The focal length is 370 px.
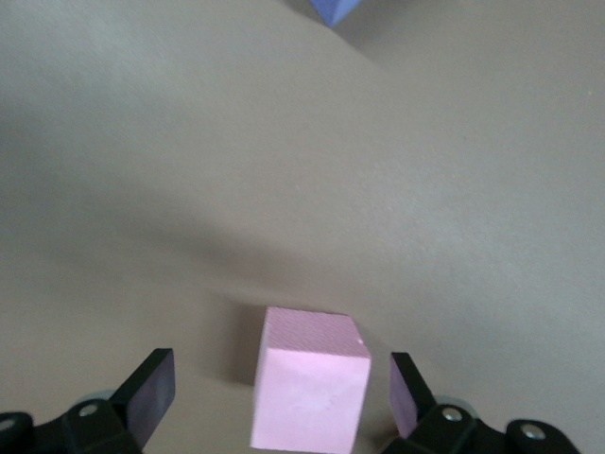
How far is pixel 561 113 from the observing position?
0.248 metres

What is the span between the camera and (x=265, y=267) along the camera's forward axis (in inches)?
9.83

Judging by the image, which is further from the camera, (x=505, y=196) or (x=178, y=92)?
(x=505, y=196)

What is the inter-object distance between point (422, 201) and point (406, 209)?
0.012 meters

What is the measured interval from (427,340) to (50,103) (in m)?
0.296

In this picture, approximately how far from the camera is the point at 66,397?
0.253 meters

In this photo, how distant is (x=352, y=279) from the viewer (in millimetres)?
256

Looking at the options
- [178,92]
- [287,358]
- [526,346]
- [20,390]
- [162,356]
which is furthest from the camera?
[526,346]

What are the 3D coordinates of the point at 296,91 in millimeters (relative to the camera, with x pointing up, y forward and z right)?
(88, 231, -6)

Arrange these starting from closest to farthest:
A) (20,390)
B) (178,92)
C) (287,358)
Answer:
1. (287,358)
2. (178,92)
3. (20,390)

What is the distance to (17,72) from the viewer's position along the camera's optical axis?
0.216 metres

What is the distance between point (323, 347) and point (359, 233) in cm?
8.2

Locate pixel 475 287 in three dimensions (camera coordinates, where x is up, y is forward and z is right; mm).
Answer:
(-41, 266, 124)

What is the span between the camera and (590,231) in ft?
0.870

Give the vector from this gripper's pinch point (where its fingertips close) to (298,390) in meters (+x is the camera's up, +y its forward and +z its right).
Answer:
(-0.026, 0.038, 0.006)

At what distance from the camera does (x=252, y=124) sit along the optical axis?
23.3cm

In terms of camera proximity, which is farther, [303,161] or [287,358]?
[303,161]

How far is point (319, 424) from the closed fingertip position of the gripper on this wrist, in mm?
66

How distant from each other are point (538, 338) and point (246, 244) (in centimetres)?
23.1

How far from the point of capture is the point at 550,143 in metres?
0.251

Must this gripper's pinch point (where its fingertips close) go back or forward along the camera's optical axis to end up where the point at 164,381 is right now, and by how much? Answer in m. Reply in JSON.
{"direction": "back", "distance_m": 0.024}

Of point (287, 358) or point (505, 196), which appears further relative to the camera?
point (505, 196)

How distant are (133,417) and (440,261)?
21.1 centimetres

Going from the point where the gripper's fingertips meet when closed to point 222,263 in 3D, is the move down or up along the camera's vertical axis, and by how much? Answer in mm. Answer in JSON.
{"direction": "up", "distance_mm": 41}

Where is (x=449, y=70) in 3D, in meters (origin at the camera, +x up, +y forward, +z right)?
(0.104, 0.237, 0.094)

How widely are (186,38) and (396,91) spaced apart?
135 mm

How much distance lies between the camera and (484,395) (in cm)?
28.2
